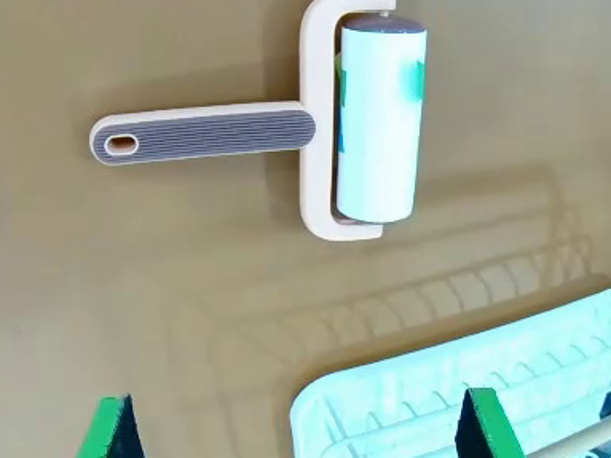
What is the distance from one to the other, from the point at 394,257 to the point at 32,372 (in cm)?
24.3

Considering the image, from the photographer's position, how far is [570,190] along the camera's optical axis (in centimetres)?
39.2

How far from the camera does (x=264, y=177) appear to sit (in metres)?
0.319

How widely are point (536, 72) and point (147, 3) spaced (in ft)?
0.780

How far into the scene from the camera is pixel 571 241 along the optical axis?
414 mm

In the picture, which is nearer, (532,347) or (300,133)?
(300,133)

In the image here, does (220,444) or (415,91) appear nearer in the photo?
(415,91)

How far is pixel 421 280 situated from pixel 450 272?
22 mm

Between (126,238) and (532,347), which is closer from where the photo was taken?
(126,238)

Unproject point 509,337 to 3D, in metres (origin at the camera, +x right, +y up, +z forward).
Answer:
(0.158, -0.083, 0.424)

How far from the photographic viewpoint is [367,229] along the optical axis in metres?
0.338

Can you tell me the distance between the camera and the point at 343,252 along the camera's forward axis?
0.356m

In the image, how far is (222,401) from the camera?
14.97 inches

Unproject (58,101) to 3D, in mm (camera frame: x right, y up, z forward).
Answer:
(-123, 65, 267)

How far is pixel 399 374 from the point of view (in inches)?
15.84

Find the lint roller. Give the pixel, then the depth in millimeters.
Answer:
(332, 126), 302 millimeters

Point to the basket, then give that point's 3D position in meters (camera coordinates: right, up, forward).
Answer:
(420, 414), at (0.091, -0.145, 0.434)

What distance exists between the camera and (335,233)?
33.3cm

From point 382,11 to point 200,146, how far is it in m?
0.118

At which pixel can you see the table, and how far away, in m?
[23,47], 0.249 m
